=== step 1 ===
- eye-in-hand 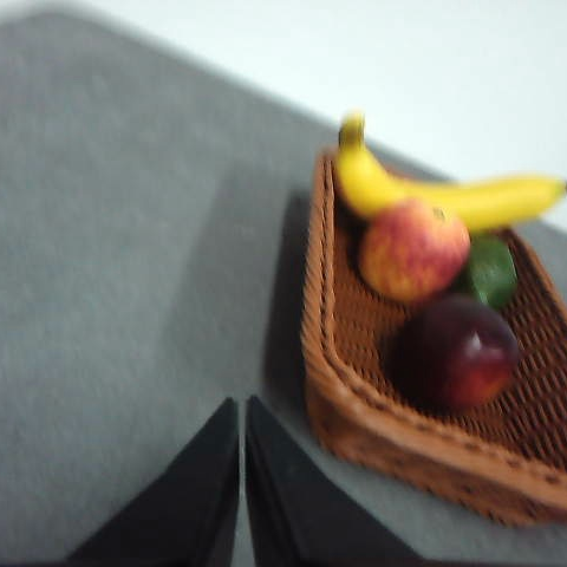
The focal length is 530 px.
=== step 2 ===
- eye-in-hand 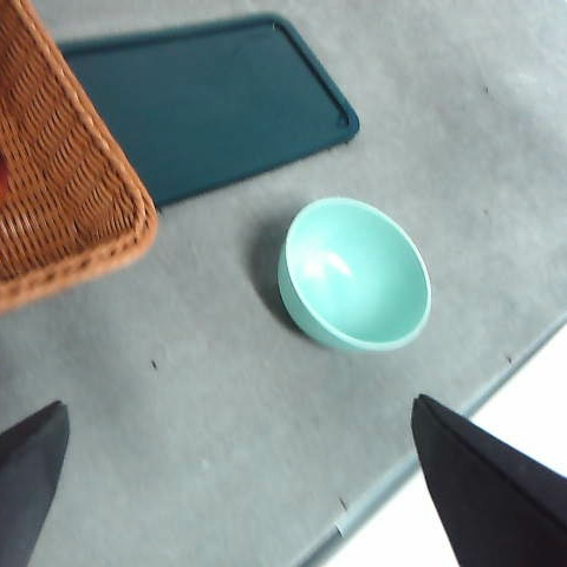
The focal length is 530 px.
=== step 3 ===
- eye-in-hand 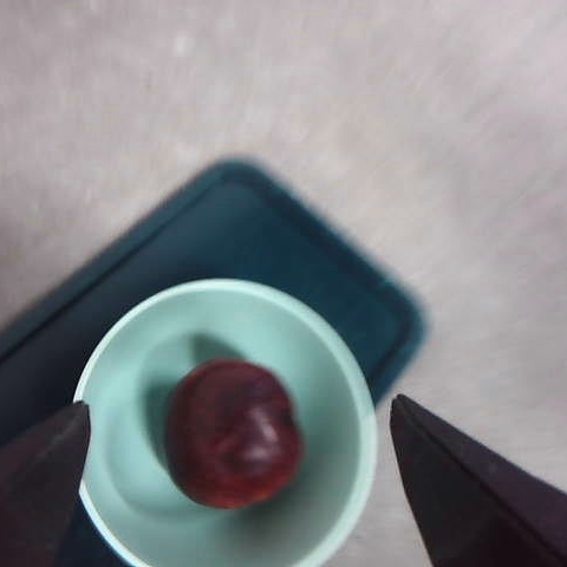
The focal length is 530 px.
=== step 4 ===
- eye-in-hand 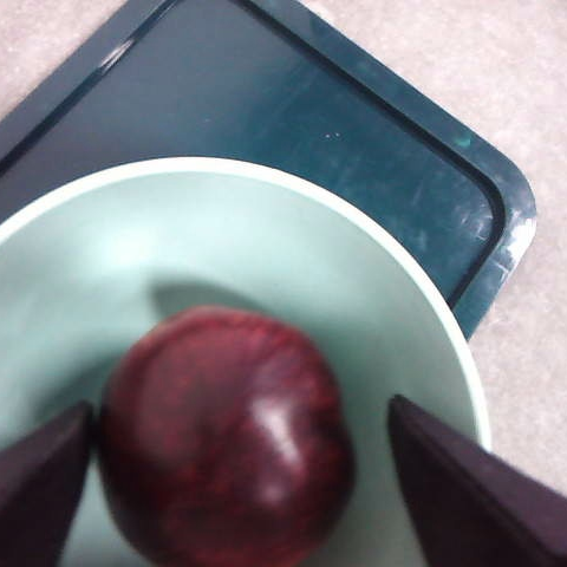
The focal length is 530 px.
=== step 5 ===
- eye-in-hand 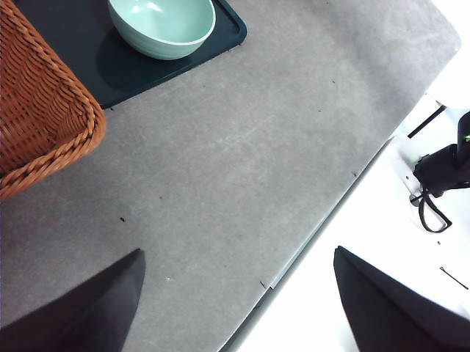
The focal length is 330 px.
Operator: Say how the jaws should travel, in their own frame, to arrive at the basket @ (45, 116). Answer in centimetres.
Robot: Left 18.0 centimetres / up 1.4 centimetres / forward 20.2 centimetres.
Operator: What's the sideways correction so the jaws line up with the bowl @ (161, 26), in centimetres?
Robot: Left 10.2 centimetres.
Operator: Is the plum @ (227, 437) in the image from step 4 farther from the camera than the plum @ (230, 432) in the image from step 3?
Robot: Nope.
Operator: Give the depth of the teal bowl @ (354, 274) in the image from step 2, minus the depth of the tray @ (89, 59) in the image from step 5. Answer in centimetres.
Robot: 8.6 centimetres.
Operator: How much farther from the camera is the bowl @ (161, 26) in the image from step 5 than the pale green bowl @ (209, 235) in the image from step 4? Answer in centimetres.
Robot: 28.1 centimetres.
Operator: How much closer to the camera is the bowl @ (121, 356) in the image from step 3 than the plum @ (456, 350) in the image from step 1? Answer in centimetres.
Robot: 3.8 centimetres.
